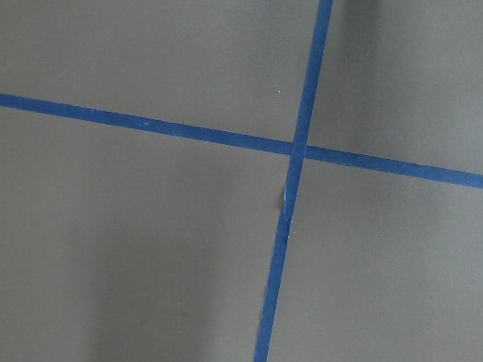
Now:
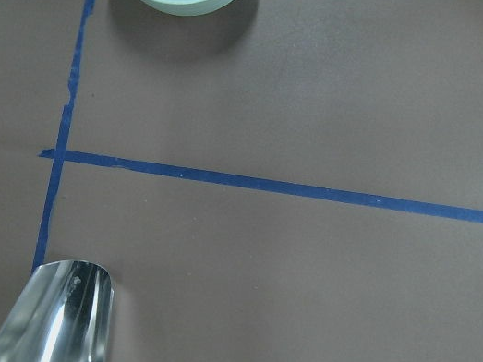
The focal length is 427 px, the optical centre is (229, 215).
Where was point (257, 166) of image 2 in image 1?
[20, 83]
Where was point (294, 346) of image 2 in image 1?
[51, 278]
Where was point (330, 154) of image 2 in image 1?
[97, 72]
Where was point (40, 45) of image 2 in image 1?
out of view
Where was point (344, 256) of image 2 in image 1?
[107, 182]
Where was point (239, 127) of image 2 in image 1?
[3, 40]
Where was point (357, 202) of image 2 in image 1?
[124, 124]
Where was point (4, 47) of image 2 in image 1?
out of view
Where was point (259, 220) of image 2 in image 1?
[20, 142]
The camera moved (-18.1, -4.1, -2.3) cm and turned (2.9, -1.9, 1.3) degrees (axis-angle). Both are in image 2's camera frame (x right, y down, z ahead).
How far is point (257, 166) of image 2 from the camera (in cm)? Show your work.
Match in image 1: (20, 83)
Lens distortion: small
With the camera's turn undone = (20, 83) rotated by (-2.9, 1.9, -1.3) degrees = (37, 113)
Parallax in x = 37 − 257 = -220 px
Pixels from centre = 37 − 229 = -192 px
Depth = (focal length × move right − pixels from centre × move ahead) ÷ parallax = (427 × (-18.1) − (-192) × (-2.3)) ÷ (-220) = (-7728.7 − 441.6) ÷ (-220) = -8170.3 ÷ (-220) = 37.1 cm
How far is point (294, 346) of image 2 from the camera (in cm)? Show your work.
Match in image 1: (51, 278)
Lens distortion: small
With the camera's turn undone = (51, 278) rotated by (-2.9, 1.9, -1.3) degrees = (68, 303)
Parallax in x = 68 − 294 = -226 px
Pixels from centre = 68 − 229 = -161 px
Depth = (focal length × move right − pixels from centre × move ahead) ÷ parallax = (427 × (-18.1) − (-161) × (-2.3)) ÷ (-226) = (-7728.7 − 370.3) ÷ (-226) = -8099 ÷ (-226) = 35.8 cm
